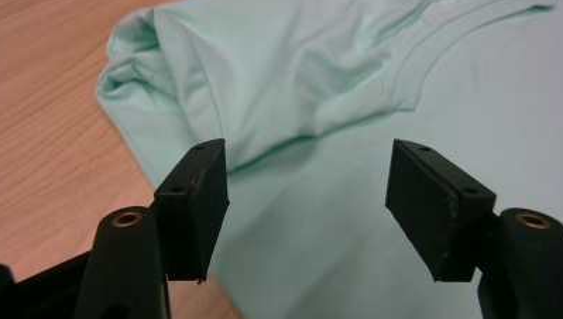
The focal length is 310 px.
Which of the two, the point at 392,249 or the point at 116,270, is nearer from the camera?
the point at 116,270

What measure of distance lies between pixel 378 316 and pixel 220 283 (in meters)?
0.057

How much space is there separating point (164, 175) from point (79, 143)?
5.0 centimetres

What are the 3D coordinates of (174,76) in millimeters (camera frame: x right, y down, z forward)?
(-50, -38, 142)

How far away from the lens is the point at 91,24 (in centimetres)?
18.2

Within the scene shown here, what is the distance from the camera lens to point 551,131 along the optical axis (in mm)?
140

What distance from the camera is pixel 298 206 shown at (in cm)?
12.0

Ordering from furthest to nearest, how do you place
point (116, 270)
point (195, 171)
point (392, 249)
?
point (392, 249)
point (195, 171)
point (116, 270)

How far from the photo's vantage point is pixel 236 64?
151 millimetres

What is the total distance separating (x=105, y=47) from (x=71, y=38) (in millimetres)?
24

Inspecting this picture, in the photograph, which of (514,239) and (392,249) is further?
(392,249)

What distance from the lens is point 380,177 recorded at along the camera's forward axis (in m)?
0.118

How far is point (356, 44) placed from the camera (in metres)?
0.166

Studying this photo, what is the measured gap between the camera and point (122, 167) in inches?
5.33

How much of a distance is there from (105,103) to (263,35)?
0.284ft

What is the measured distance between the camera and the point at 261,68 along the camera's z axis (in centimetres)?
15.0

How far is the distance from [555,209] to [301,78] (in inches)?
4.73

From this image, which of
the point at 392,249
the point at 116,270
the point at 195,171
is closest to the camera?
the point at 116,270

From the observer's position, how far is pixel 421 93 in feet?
0.495

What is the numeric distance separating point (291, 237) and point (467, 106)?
0.105 m

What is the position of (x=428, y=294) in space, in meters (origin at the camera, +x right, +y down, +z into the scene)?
(0.053, 0.048, 0.108)

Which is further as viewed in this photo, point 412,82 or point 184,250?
point 412,82

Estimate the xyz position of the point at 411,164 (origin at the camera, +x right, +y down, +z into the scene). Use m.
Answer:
(0.037, 0.001, 0.088)
